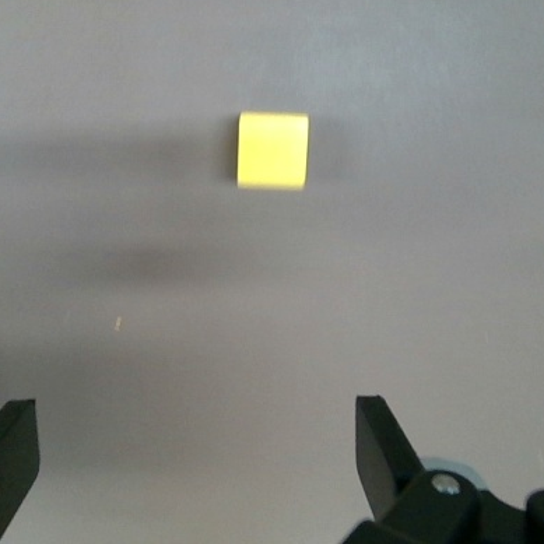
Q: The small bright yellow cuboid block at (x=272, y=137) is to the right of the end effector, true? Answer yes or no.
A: Yes
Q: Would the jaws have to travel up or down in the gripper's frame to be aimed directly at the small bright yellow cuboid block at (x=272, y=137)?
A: Up
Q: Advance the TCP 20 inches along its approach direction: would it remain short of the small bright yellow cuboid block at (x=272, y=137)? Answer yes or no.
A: No
